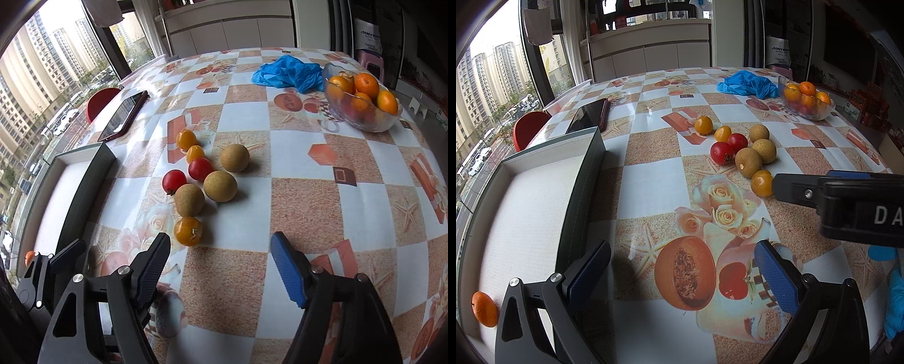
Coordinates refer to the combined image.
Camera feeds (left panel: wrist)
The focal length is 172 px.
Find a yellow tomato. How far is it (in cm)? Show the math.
Location: (187, 231)
Opposite edges: (174, 231), (202, 231)
Size in the image = 202 - 174 = 28 px
Actual size ≈ 2.1 cm
Distance from the camera = focal length × actual size / size in the image = 172 × 2.1 / 28 = 12.9 cm
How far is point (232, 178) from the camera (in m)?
0.136
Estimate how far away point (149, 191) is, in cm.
17.4
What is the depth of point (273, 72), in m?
0.219
